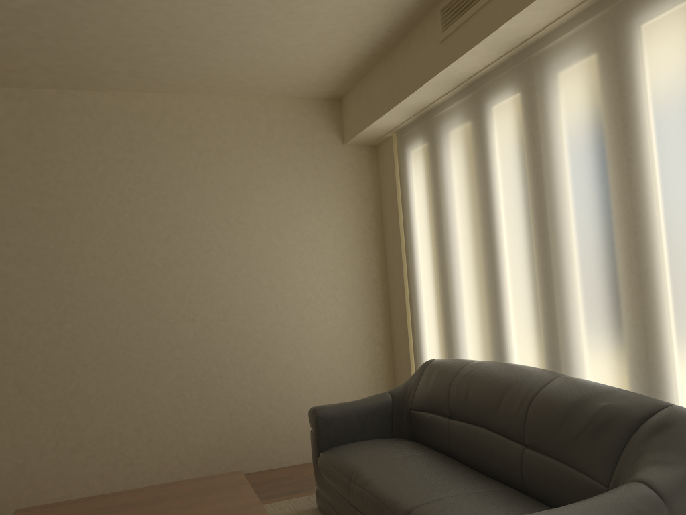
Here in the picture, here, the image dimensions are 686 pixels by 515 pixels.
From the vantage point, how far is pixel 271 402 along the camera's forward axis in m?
4.73

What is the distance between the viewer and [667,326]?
2419 mm

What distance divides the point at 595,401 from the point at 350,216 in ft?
9.79

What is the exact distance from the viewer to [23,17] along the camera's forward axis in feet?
10.7

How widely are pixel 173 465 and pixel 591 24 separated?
396cm

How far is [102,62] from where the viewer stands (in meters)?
3.96

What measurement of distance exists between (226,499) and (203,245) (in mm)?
2373

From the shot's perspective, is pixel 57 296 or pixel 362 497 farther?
pixel 57 296

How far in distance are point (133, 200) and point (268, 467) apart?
2.32 metres

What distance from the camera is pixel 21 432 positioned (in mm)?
4146

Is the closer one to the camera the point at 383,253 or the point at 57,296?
the point at 57,296

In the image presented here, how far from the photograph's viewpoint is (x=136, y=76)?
4.25 m

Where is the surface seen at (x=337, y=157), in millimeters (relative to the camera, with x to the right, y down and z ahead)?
(-49, -855, 5069)

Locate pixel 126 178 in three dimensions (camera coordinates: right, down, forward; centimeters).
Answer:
(-164, -60, 449)

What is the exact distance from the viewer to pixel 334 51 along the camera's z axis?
13.3ft

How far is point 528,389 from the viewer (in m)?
2.74

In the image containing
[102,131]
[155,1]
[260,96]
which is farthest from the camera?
[260,96]

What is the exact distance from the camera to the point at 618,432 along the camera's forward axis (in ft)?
7.34

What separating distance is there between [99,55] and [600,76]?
302cm

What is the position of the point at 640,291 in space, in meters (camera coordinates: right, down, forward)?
(1.27, 0.14, 2.54)

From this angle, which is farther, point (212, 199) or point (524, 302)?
point (212, 199)

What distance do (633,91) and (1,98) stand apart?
4.09 meters

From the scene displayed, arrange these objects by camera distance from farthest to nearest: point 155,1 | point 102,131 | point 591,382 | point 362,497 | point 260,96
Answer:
point 260,96 > point 102,131 > point 155,1 > point 362,497 > point 591,382
